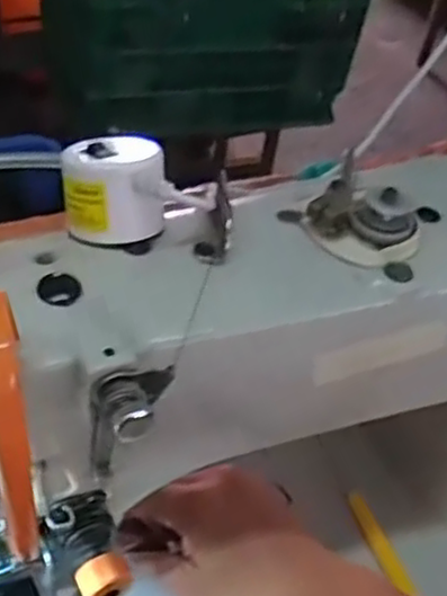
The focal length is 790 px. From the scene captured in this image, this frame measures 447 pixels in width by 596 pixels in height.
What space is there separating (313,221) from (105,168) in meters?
0.090

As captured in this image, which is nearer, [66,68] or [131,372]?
[131,372]

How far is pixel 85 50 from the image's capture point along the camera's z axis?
1553 millimetres

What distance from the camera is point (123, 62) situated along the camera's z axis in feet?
4.968

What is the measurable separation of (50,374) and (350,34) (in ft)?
4.775

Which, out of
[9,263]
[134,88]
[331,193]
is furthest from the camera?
[134,88]

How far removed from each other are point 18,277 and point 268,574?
0.207m

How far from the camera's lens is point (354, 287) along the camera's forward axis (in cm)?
32.1

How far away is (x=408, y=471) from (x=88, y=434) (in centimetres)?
28.4

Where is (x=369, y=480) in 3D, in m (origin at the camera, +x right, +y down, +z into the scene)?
(0.093, 0.117, 0.518)

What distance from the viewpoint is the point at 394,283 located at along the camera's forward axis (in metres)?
0.323

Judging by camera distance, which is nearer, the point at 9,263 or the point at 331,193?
the point at 9,263

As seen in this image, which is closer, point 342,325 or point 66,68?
point 342,325

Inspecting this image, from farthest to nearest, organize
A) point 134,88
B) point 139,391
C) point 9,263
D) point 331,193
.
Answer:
point 134,88, point 331,193, point 9,263, point 139,391

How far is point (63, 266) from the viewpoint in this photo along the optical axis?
0.298 meters

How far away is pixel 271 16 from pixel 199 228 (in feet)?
4.293

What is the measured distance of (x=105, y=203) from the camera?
299 mm

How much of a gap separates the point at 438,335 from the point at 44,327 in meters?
0.166

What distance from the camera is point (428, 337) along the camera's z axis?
337 mm

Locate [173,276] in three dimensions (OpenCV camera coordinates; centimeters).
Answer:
(-1.9, -0.8, 29.9)

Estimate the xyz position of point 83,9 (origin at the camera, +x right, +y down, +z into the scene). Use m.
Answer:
(-0.268, -0.554, 1.493)

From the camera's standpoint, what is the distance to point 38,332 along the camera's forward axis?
27.1 centimetres

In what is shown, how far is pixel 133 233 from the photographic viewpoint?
0.306 meters
